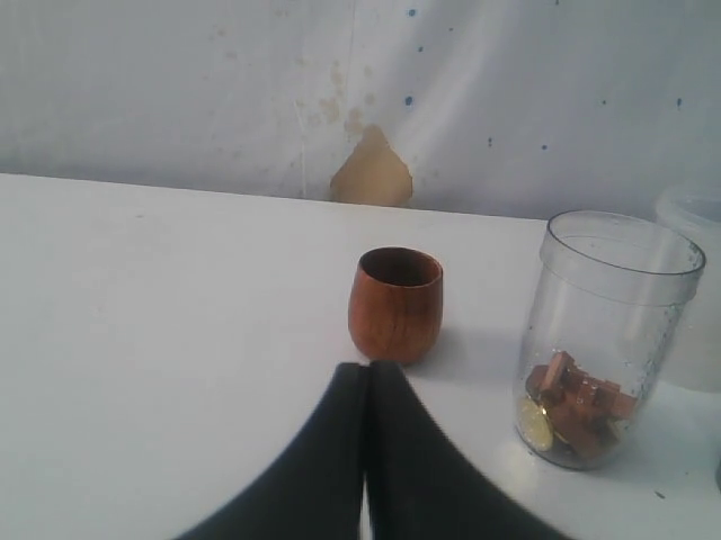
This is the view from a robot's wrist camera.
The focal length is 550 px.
<question>Can you tell how far the spot at <649, 77> is from the camera (centimeters)?</question>
<answer>Roughly 69.1 centimeters.</answer>
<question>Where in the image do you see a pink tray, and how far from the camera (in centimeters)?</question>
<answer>Not in view.</answer>
<question>Which is the far one, the spot at <356, 68> or the small rounded brown wooden cup?</question>
<answer>The spot at <356, 68>.</answer>
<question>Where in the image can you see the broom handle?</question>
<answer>Not in frame.</answer>
